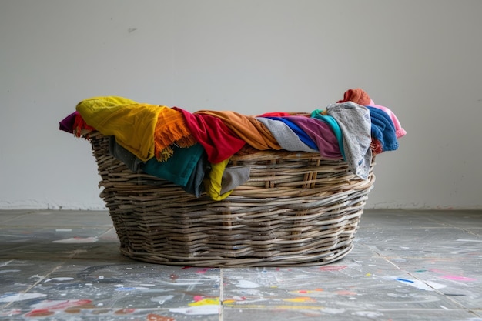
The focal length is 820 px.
The distance from the camera to the yellow towel at (123,122) is 1.75 m.
The distance from the camera to the pile of laundry at (232,132) is 1.73 m.
Measured along its longest side, the pile of laundry at (232,132) is about 0.74 m.
